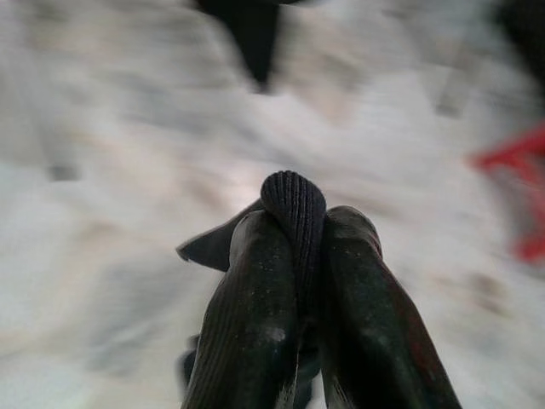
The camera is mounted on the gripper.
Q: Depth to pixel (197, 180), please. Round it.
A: 32in
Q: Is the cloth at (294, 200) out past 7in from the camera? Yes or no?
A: no
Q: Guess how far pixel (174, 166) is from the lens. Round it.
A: 32in
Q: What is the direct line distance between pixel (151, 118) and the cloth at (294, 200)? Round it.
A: 33in
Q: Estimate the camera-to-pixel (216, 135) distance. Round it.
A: 34in
